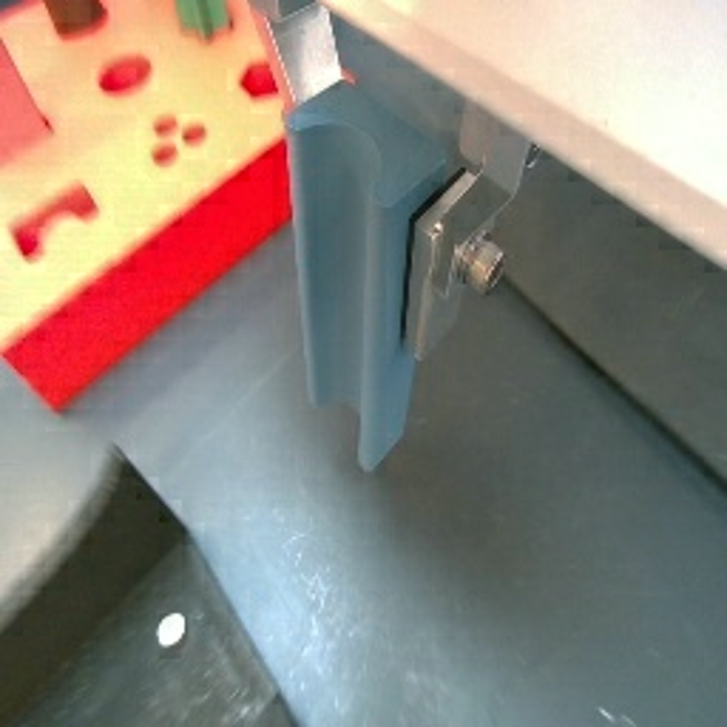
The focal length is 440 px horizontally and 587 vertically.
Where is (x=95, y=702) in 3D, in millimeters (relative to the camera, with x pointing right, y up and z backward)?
(-110, -108, -185)

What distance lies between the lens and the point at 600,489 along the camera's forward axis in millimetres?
224

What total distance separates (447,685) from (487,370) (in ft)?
0.410

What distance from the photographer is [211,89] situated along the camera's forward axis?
283mm

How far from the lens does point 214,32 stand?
308 millimetres

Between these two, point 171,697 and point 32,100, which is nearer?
point 171,697

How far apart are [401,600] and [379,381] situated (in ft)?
0.328

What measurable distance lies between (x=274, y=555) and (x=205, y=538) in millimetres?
35

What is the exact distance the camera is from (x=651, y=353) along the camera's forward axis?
9.02 inches

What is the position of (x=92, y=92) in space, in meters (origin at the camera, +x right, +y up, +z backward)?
(-0.171, 0.132, -0.285)

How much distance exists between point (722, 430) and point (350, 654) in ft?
0.645

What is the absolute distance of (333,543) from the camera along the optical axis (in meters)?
0.217

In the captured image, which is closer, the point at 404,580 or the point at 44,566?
the point at 44,566

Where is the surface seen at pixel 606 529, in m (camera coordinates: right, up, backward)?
(0.123, -0.061, -0.216)

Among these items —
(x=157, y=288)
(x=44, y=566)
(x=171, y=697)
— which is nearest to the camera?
(x=44, y=566)

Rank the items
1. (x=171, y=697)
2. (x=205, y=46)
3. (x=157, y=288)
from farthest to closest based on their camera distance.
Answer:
(x=205, y=46), (x=157, y=288), (x=171, y=697)

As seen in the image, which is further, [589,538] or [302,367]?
[302,367]

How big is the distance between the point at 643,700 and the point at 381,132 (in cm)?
20.5

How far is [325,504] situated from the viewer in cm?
22.5

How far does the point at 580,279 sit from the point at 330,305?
169 mm

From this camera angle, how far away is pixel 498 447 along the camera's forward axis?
23.5 centimetres

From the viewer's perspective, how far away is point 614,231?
0.771ft

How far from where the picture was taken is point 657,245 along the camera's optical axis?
0.737ft
